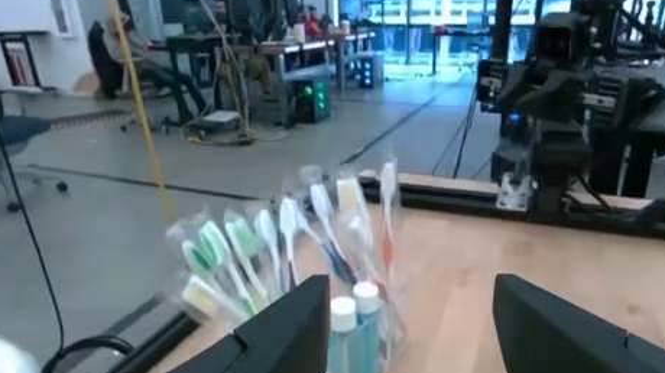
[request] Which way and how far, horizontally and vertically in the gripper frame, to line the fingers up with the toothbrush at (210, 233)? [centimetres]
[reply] 12.6 cm to the left, 7.9 cm down
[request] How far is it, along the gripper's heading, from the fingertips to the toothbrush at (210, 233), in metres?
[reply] 0.219 m
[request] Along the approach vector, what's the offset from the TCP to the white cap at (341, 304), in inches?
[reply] 9.8 in
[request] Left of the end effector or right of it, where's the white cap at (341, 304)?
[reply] left
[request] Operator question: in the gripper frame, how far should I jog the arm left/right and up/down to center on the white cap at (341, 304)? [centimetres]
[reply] 3.2 cm to the left, 15.6 cm down
